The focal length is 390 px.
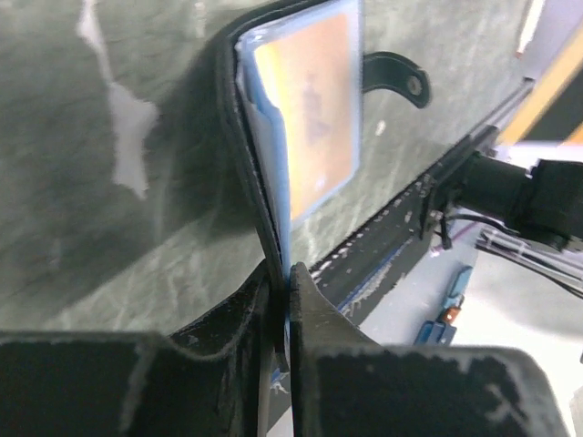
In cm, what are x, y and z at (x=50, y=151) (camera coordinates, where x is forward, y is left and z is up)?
(11.1, 6.8, 1.9)

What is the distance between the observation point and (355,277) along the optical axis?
1.065 feet

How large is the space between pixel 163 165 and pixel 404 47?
18.2cm

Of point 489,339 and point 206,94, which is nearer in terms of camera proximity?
point 206,94

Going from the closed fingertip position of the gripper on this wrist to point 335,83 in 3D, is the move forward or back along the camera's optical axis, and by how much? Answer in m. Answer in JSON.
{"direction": "forward", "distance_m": 0.044}

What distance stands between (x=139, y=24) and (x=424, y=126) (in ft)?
0.838

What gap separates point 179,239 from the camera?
161mm

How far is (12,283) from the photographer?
11.7 centimetres

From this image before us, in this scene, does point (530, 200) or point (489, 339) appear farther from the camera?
point (489, 339)

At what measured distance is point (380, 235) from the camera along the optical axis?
0.334 meters

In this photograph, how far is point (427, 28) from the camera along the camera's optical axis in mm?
262

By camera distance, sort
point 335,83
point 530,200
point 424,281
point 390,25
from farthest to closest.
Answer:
point 424,281 > point 530,200 > point 390,25 > point 335,83

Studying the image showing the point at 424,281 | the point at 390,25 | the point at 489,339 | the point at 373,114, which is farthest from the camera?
the point at 489,339

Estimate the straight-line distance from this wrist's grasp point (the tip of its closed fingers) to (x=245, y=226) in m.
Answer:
0.048

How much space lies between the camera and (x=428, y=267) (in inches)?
20.18

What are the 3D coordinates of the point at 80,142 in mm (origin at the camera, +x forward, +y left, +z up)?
(117, 62, 22)

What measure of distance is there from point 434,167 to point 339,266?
0.525 ft

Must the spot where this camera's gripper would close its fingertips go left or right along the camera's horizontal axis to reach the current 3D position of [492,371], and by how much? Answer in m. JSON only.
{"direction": "right", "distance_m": 0.020}

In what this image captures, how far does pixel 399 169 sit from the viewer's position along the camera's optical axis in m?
0.314

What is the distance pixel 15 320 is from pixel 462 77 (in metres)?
0.366

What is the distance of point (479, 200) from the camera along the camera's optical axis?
0.422 m

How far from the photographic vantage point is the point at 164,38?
0.125m

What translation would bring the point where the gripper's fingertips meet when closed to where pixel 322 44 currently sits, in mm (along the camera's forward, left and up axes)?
(27, -17, 97)

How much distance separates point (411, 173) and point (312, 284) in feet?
0.818

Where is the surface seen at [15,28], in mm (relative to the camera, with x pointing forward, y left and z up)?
(95, 66, 46)

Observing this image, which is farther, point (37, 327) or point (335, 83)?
point (335, 83)

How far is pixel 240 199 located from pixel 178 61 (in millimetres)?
67
